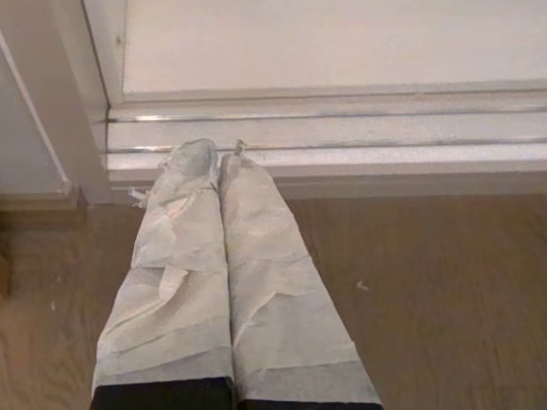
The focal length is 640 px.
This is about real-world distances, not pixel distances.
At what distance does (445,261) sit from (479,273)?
3.6 centimetres

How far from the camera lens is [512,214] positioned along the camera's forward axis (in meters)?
0.785

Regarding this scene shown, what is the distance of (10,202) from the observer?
678 millimetres

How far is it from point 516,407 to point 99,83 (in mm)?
540

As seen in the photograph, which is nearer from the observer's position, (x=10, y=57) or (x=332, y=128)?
(x=10, y=57)

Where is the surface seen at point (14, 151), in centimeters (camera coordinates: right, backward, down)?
(-25.0, -58.7, -5.2)

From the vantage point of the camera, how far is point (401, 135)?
743 millimetres

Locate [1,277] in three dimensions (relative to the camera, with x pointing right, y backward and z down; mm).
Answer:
(-291, -650, 78)

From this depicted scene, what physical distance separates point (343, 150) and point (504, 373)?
27.9cm

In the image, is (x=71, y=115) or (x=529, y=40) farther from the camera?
(x=529, y=40)

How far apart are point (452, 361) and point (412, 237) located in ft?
0.455

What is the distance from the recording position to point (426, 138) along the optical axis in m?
0.745

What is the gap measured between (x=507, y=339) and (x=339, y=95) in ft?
1.025

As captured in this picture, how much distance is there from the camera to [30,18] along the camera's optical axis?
1.446ft

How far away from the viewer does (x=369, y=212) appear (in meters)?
0.766

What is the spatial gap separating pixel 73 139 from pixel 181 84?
6.60 inches

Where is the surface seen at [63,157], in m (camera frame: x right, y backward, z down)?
(-0.214, -0.631, -0.049)

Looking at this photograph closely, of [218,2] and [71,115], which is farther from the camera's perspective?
[218,2]

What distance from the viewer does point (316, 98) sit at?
74.4 centimetres

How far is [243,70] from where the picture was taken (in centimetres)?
74.4

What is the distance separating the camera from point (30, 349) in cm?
66.7
